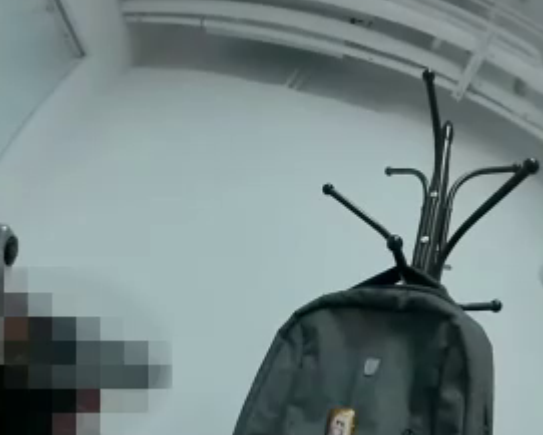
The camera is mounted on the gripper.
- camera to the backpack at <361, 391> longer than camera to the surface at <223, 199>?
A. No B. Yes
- A
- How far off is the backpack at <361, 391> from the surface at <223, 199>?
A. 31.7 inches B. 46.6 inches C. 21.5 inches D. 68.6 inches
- B
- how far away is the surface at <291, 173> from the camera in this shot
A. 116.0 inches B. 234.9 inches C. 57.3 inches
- C
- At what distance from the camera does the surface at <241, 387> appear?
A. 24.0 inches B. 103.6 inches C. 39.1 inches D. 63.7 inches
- C
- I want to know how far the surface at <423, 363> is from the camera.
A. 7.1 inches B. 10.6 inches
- B
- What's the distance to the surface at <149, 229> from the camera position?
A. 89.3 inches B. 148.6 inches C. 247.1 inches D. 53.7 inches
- D
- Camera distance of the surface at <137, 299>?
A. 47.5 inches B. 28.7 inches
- A
